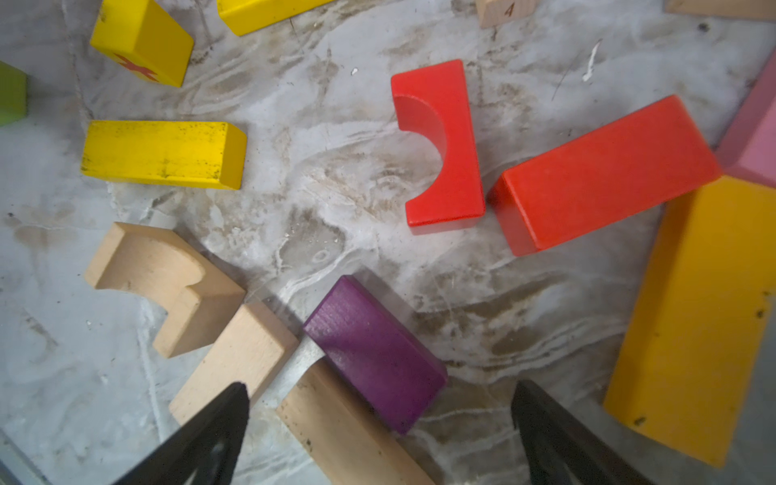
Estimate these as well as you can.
- What does the purple brick measure across? Use a full sentence.
- To fit around the purple brick, the fingers should spread 3.1 centimetres.
- The red block @ column 645, row 159 is how far from the camera? Use a full sentence.
- The distance from the camera to the red block @ column 645, row 159 comes out to 8.8 centimetres.
- Give the true size of the purple brick along its longest axis. Use a full sentence.
- The longest measurement of the purple brick is around 5.8 centimetres.
